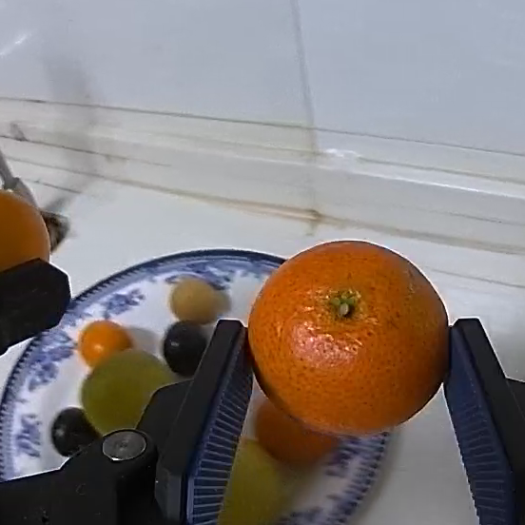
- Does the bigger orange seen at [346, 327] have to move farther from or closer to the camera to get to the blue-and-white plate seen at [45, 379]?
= farther
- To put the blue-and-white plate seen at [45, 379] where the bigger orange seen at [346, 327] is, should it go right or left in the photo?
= right
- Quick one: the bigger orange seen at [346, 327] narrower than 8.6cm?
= Yes
